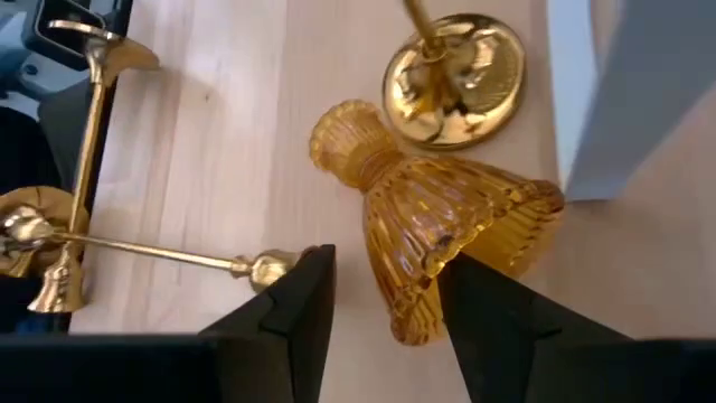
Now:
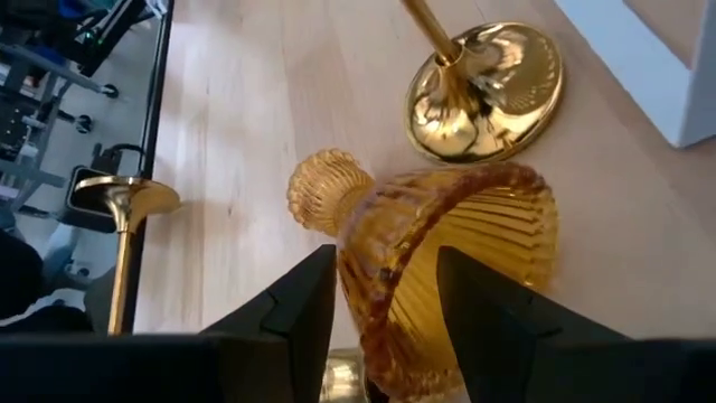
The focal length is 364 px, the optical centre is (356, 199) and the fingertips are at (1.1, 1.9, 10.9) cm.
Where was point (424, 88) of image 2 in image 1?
[407, 64]
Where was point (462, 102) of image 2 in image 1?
[443, 98]
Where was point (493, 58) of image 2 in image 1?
[469, 57]
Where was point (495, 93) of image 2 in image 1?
[467, 92]
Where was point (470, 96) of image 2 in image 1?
[449, 94]
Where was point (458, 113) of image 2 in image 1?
[433, 106]
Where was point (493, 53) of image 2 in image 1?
[470, 52]
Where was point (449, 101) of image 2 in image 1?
[427, 91]
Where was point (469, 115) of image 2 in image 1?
[444, 110]
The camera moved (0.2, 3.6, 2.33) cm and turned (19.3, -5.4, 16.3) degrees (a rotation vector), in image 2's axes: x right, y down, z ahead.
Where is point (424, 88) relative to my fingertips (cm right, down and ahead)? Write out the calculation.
Same point in image 1: (407, 64)
Lens distortion: small
With the camera's turn undone = (407, 64) rotated by (-19.3, 5.4, -16.3) degrees = (416, 177)
Disparity in y = 177 - 88 = 89 px
Pixels from centre = 177 - 199 = -22 px
Depth = (focal length * move down - pixels from centre * move ahead) / disparity = (364 * 3.6 - (-22) * 2.33) / 89 = (1310.4 - (-51.26)) / 89 = 1361.66 / 89 = 15.3 cm
Right of the camera = (x - centre x) * depth / focal length = (424 - 356) * 15.3 / 364 = 2.9 cm
Down from the camera = (y - centre y) * depth / focal length = (88 - 199) * 15.3 / 364 = -4.7 cm
Offset = (right, down, depth) - fingertips = (2.9, -4.7, 15.3) - (1.1, 1.9, 10.9) = (1.8, -6.6, 4.4) cm
Is that point where the fingertips would close? no
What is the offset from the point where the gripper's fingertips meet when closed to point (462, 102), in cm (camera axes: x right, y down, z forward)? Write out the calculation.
Same point in image 1: (443, 98)
Lens distortion: small
With the camera's turn undone = (443, 98) rotated by (-19.3, 5.4, -16.3) degrees = (461, 196)
Disparity in y = 196 - 102 = 94 px
Pixels from centre = 196 - 199 = -3 px
Depth = (focal length * move down - pixels from centre * move ahead) / disparity = (364 * 3.6 - (-3) * 2.33) / 94 = (1310.4 - (-6.99)) / 94 = 1317.39 / 94 = 14.0 cm
Right of the camera = (x - centre x) * depth / focal length = (462 - 356) * 14.0 / 364 = 4.1 cm
Down from the camera = (y - centre y) * depth / focal length = (102 - 199) * 14.0 / 364 = -3.7 cm
Offset = (right, down, depth) - fingertips = (4.1, -3.7, 14.0) - (1.1, 1.9, 10.9) = (3.0, -5.6, 3.1) cm
Is that point where the fingertips would close? no
